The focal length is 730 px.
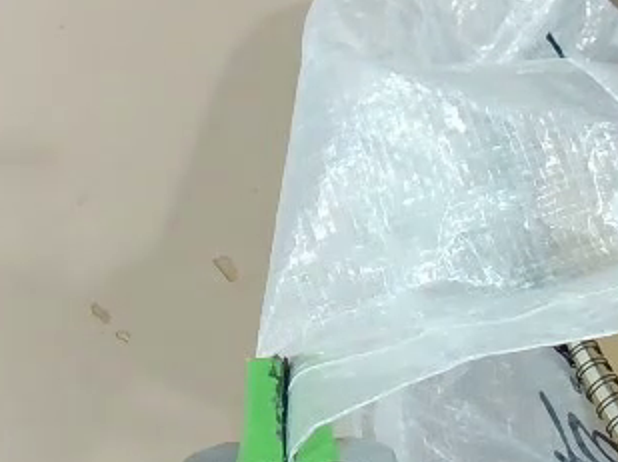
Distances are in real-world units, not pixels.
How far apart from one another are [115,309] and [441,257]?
172 mm

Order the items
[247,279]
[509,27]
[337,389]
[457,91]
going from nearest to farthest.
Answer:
[337,389]
[457,91]
[509,27]
[247,279]

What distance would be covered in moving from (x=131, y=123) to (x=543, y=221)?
18.5 centimetres

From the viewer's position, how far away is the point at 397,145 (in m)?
0.208

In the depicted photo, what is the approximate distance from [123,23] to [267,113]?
7.5cm

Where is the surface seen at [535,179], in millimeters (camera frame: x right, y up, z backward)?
(64, 15, -198)

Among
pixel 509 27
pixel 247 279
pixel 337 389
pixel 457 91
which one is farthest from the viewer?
pixel 247 279

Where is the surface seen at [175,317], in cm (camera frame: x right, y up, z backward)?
(-5.9, -3.8, -31.7)

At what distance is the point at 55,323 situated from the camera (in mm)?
306

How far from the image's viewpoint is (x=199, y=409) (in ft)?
1.061

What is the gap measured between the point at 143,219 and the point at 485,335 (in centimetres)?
19.2

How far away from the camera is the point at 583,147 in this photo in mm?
200

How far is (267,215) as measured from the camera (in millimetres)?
321

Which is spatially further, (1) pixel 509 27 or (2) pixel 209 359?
(2) pixel 209 359

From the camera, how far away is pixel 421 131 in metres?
0.209

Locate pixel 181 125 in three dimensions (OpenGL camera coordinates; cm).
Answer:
(-5.6, 4.6, -30.9)

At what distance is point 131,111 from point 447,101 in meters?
0.151

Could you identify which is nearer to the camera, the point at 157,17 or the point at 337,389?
the point at 337,389

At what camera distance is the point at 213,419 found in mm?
325

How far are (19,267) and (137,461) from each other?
104 millimetres

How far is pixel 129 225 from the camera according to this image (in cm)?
30.9

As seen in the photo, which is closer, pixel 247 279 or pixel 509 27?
pixel 509 27

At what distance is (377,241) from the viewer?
0.643ft
